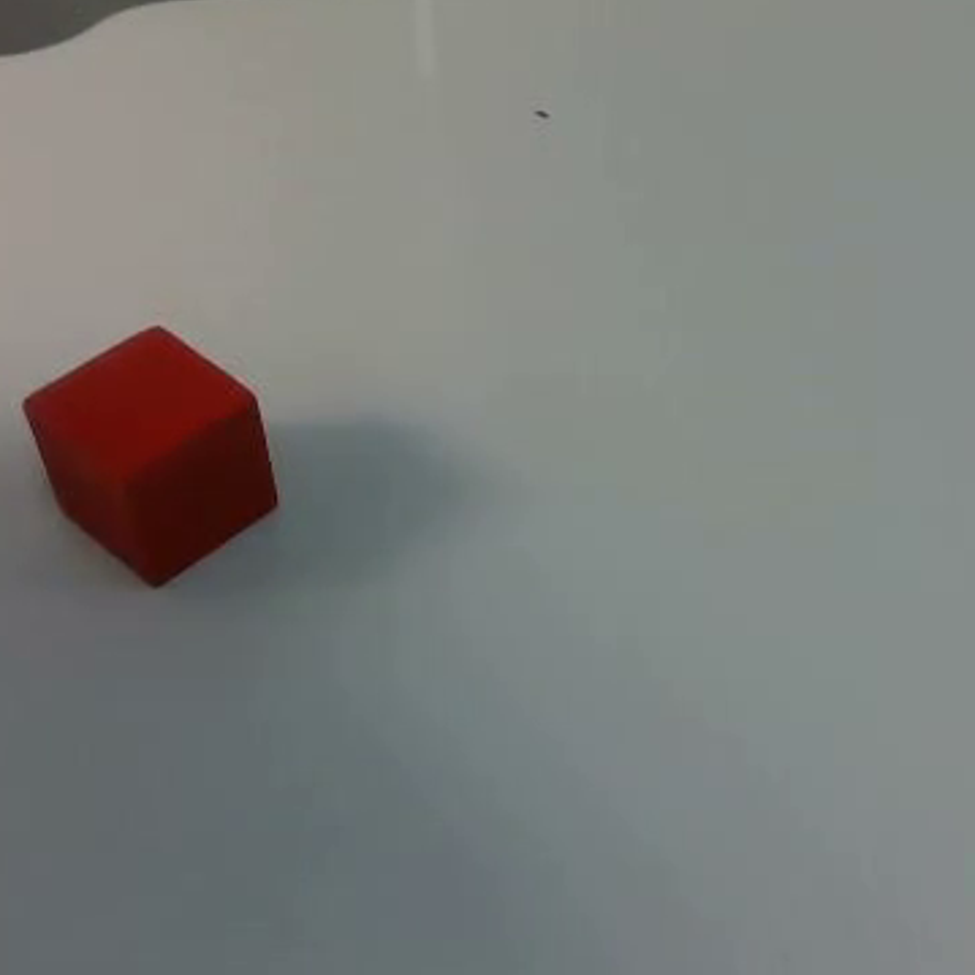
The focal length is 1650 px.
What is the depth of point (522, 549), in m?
0.52
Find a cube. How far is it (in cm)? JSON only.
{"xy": [153, 454], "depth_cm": 47.6}
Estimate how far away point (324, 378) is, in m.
0.57
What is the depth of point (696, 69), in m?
0.69
